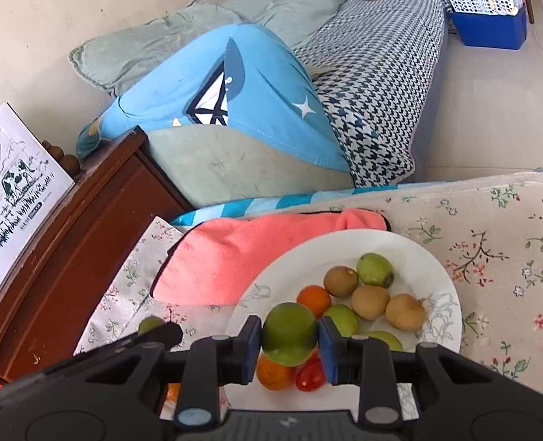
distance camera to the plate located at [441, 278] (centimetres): 22
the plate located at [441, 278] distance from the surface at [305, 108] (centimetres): 24
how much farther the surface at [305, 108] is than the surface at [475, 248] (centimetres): 12
